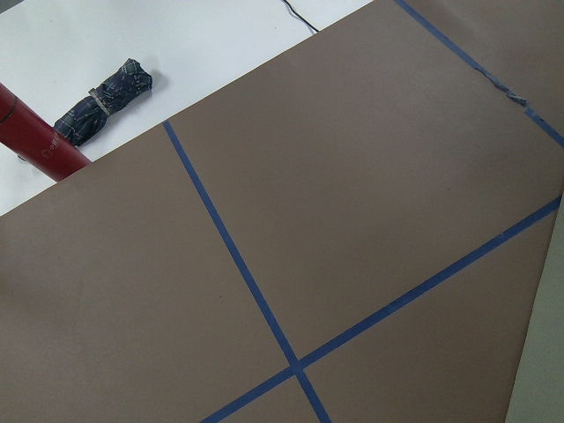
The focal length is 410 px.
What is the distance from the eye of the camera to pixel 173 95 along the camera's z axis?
2.544 feet

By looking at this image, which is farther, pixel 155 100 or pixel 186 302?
pixel 155 100

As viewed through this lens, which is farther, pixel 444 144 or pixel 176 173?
pixel 176 173

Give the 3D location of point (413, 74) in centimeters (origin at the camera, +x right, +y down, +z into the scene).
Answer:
(18.1, -19.2, 56.5)

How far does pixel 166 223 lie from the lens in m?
0.542

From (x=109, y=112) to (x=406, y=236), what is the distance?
0.592m

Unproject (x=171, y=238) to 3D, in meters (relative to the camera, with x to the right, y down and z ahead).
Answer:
(-0.144, 0.032, 0.531)

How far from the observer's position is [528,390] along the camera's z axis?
0.388 meters

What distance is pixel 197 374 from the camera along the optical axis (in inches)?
17.84

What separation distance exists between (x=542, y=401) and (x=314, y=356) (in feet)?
0.719

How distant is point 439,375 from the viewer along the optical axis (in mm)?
408

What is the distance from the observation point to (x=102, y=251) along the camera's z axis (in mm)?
542

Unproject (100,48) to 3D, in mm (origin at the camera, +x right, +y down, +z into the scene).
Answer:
(-387, -352, 872)

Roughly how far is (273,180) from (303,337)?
203 millimetres

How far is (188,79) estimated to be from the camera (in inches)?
30.88

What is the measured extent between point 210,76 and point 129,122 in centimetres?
17.4

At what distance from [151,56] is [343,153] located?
51.5 cm

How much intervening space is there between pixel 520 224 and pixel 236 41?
607 millimetres

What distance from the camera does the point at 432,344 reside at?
421mm

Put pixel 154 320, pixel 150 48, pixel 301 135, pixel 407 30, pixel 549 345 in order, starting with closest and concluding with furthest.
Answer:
1. pixel 549 345
2. pixel 154 320
3. pixel 301 135
4. pixel 407 30
5. pixel 150 48

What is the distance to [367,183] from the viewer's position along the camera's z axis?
510 millimetres

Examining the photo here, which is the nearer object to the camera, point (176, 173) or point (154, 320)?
point (154, 320)

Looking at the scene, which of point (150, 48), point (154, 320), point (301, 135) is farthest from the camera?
point (150, 48)
